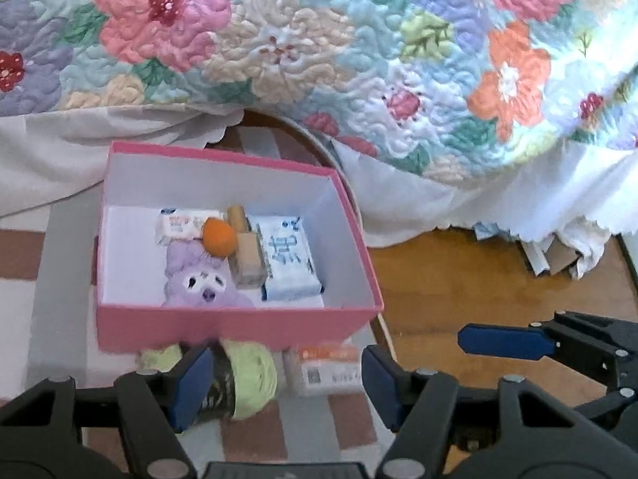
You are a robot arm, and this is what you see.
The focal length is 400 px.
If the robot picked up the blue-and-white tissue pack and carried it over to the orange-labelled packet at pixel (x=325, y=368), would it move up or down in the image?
down
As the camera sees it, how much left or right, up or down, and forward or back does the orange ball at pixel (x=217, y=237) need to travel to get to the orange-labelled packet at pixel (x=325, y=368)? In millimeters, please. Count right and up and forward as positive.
[+121, -146, -21]
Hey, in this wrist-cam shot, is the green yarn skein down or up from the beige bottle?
down
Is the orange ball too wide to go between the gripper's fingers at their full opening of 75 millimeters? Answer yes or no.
no
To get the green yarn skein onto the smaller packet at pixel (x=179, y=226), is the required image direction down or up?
up
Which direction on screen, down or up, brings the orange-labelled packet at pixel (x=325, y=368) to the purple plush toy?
up
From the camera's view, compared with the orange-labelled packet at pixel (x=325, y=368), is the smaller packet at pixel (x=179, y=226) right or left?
left
